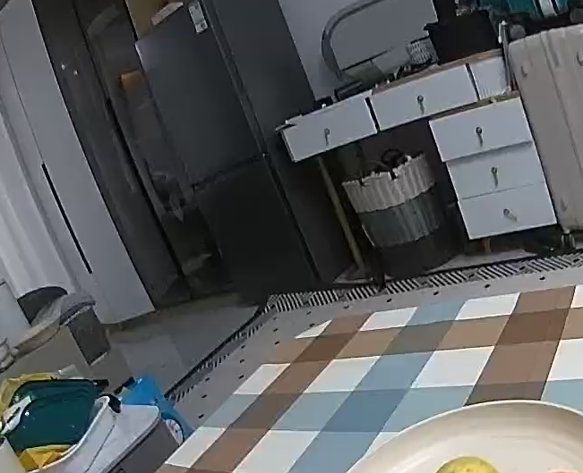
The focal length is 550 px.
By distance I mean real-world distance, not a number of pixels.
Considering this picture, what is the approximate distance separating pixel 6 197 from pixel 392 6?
8.839 ft

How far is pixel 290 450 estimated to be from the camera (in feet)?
1.523

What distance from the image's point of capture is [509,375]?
0.428 metres

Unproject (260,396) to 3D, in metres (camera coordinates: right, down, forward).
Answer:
(-0.038, 0.176, 0.597)

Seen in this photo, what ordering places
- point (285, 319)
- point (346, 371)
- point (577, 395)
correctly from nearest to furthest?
1. point (577, 395)
2. point (346, 371)
3. point (285, 319)

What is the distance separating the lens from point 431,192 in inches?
82.59

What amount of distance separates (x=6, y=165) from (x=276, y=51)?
211.1 centimetres

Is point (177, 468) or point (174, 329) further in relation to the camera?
point (174, 329)

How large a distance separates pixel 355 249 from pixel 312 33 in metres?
1.072

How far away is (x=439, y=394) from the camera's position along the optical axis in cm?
44.8

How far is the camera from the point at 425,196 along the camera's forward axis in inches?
81.93

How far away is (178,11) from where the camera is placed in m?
2.280

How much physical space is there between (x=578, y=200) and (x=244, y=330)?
1.456m

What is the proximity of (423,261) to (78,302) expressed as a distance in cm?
133.7

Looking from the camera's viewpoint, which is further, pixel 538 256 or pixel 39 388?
pixel 538 256

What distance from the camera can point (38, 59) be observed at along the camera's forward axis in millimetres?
3089

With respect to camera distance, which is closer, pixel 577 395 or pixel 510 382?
pixel 577 395

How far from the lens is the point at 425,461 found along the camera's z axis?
0.353m

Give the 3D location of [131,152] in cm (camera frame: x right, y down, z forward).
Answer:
(-89.8, -48.6, 295.8)

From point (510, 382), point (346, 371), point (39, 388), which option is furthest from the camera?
point (39, 388)

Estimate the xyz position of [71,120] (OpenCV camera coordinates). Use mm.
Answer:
(-1352, -740, 3114)

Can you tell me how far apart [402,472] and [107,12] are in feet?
9.640

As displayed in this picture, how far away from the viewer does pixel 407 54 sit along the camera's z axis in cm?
216.2
